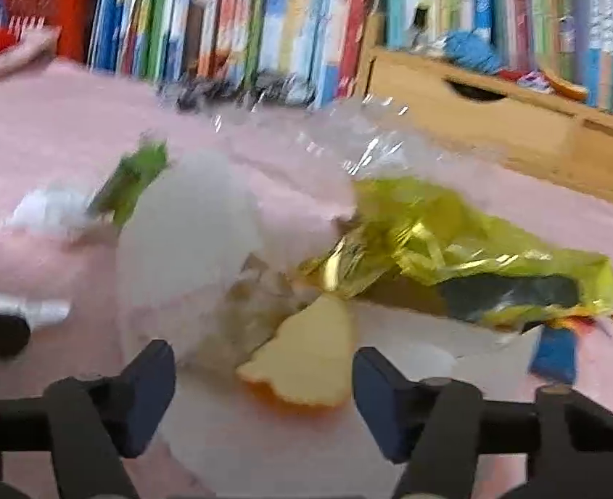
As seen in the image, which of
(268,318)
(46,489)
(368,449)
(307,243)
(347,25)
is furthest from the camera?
(347,25)

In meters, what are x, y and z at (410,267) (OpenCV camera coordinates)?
(0.040, 0.007, 0.206)

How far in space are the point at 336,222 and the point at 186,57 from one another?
1.453 ft

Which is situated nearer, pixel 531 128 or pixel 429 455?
pixel 429 455

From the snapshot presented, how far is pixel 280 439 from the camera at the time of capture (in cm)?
18.4

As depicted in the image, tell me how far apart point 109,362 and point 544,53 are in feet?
1.910

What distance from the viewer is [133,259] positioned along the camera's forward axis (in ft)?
0.705

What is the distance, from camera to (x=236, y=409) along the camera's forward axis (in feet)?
0.634

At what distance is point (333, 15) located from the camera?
0.590 m

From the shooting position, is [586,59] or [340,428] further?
[586,59]

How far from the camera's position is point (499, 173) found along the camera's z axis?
20.30 inches

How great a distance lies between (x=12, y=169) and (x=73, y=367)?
207 millimetres

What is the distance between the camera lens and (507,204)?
0.443 meters

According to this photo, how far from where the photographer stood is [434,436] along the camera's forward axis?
75 millimetres

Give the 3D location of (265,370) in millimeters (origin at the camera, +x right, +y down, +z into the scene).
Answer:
(-15, 46, 203)

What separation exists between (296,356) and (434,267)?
2.49 inches

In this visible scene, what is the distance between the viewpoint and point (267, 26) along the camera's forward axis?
2.091 feet

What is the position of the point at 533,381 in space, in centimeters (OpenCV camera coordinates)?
(10.6, 6.2, 23.2)

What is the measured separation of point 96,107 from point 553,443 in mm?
517

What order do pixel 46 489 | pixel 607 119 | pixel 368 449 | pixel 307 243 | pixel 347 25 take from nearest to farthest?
1. pixel 46 489
2. pixel 368 449
3. pixel 307 243
4. pixel 607 119
5. pixel 347 25

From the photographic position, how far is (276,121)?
0.528 meters

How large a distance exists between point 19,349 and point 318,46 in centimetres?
52.6

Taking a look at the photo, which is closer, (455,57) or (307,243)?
(307,243)
